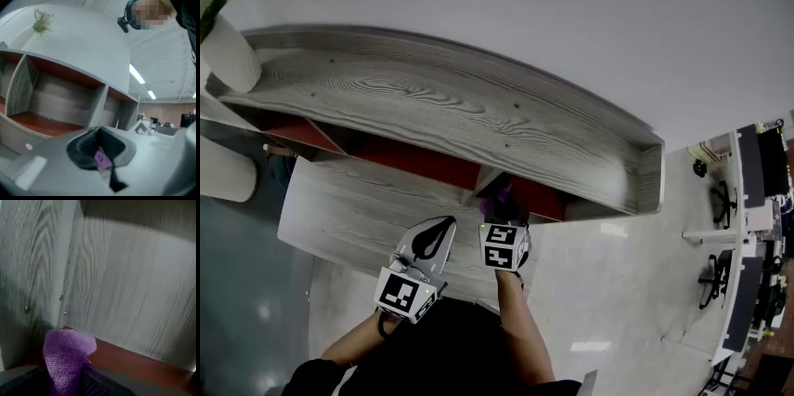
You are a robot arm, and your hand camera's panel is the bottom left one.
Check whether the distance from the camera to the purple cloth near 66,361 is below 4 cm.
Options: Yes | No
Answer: No
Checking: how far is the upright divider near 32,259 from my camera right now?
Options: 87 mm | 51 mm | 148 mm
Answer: 87 mm
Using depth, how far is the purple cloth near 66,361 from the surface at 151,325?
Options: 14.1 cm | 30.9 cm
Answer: 14.1 cm
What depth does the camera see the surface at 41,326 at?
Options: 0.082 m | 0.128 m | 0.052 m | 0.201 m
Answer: 0.128 m
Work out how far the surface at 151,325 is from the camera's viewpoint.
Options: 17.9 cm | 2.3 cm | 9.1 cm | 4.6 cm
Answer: 17.9 cm
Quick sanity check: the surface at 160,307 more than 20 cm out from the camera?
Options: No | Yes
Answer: No
